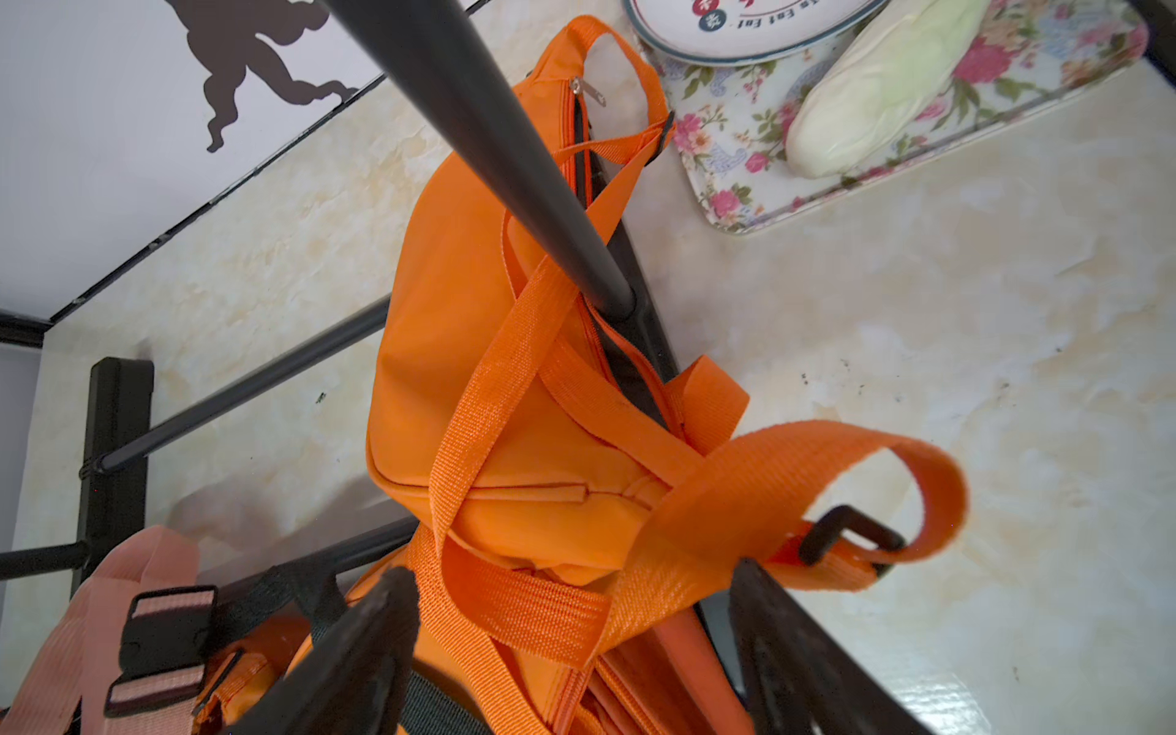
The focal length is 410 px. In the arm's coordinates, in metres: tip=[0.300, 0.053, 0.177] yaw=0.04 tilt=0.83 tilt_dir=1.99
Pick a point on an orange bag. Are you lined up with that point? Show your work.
Orange bag: at (590, 516)
Going straight down, the gripper lands at: (611, 568)
Gap right in the image ≈ -0.020 m
Gap up in the image ≈ 0.011 m
Image right, in the arm's axes = (cos(yaw), sin(yaw)) = (cos(0.04), sin(0.04)) = (0.999, 0.040)
Image up, in the arm's axes = (-sin(yaw), cos(yaw)) = (-0.040, 0.999)
Move = gap right × image right + gap up × image up = -0.020 × (0.999, 0.040) + 0.011 × (-0.040, 0.999) = (-0.020, 0.010) m
Target = tip + move = (0.300, 0.053) + (-0.020, 0.010) = (0.280, 0.063) m
Distance to move = √((-0.020)² + 0.010²) = 0.022 m
Lined up (within 0.02 m)? 0.022 ≥ 0.02, so no
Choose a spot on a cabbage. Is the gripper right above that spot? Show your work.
Cabbage: at (892, 70)
Going straight down, the gripper lands at: (611, 568)
Gap right in the image ≈ 0.134 m
Gap up in the image ≈ 0.226 m
Image right, in the arm's axes = (cos(yaw), sin(yaw)) = (cos(0.04), sin(0.04)) = (0.999, 0.040)
Image up, in the arm's axes = (-sin(yaw), cos(yaw)) = (-0.040, 0.999)
Move = gap right × image right + gap up × image up = 0.134 × (0.999, 0.040) + 0.226 × (-0.040, 0.999) = (0.125, 0.231) m
Target = tip + move = (0.300, 0.053) + (0.125, 0.231) = (0.425, 0.284) m
Distance to move = √(0.125² + 0.231²) = 0.263 m
Lined up (within 0.02 m)? 0.263 ≥ 0.02, so no
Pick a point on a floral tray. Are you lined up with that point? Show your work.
Floral tray: at (1047, 47)
Going straight down, the gripper lands at: (611, 568)
Gap right in the image ≈ 0.219 m
Gap up in the image ≈ 0.241 m
Image right, in the arm's axes = (cos(yaw), sin(yaw)) = (cos(0.04), sin(0.04)) = (0.999, 0.040)
Image up, in the arm's axes = (-sin(yaw), cos(yaw)) = (-0.040, 0.999)
Move = gap right × image right + gap up × image up = 0.219 × (0.999, 0.040) + 0.241 × (-0.040, 0.999) = (0.209, 0.250) m
Target = tip + move = (0.300, 0.053) + (0.209, 0.250) = (0.509, 0.303) m
Distance to move = √(0.209² + 0.250²) = 0.326 m
Lined up (within 0.02 m)? 0.326 ≥ 0.02, so no
